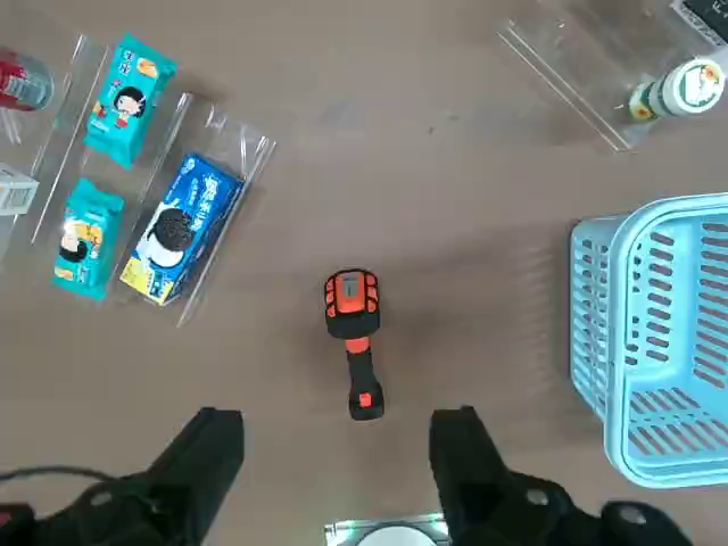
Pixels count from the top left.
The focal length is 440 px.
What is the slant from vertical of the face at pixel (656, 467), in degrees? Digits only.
12
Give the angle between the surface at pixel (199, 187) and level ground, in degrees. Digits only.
2
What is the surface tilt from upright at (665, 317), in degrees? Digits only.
85
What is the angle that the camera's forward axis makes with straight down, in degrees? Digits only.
12
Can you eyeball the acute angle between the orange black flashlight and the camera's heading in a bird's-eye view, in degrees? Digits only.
2
